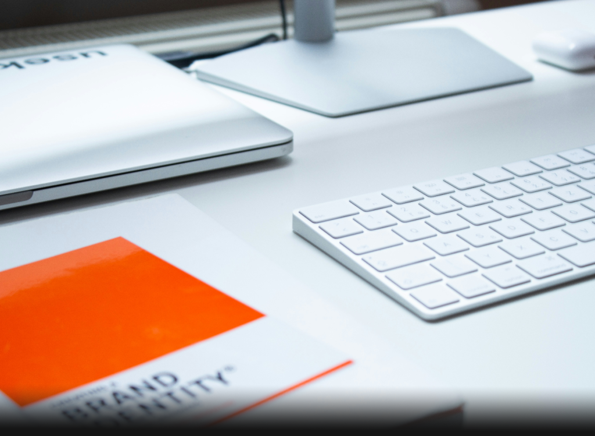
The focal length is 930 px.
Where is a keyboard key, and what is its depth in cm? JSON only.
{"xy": [398, 257], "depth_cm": 41.9}
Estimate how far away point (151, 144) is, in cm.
48.6
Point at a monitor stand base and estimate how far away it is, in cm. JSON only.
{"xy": [365, 70], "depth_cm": 60.3}
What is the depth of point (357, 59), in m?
0.617
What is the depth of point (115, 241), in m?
0.440
